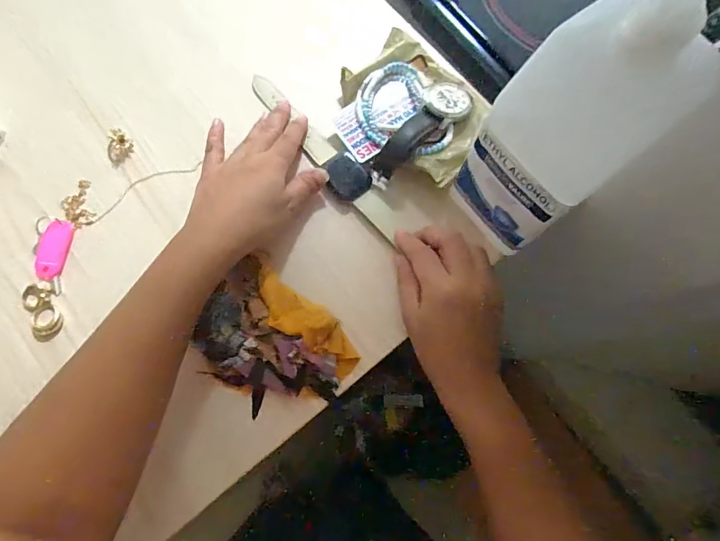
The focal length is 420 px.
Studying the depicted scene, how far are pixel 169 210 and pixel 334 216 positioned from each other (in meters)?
0.147

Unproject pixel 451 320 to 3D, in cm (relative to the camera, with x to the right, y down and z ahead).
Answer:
(6.7, 3.7, 30.6)

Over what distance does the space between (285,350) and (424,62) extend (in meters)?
0.294

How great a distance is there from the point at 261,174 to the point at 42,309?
0.689 feet

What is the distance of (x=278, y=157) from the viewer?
34.2 centimetres

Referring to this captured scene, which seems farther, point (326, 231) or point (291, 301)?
point (326, 231)

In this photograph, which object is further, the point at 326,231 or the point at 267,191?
the point at 326,231

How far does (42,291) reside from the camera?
34.2cm

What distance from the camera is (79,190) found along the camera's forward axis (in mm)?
371

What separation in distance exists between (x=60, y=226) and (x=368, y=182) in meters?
0.268

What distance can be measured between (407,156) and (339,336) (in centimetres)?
16.3

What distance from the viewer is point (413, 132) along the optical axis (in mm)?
359

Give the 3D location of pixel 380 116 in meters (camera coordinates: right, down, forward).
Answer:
(0.018, -0.141, 0.387)

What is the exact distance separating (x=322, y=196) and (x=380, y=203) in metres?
0.051

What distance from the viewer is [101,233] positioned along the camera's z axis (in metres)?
0.365

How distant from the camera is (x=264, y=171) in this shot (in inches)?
12.91

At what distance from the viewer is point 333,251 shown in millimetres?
367

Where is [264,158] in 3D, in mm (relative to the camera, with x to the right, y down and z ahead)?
(-76, -90, 338)

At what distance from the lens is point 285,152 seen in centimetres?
35.2

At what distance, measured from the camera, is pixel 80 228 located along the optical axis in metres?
0.363

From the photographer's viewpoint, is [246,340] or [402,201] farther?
[402,201]
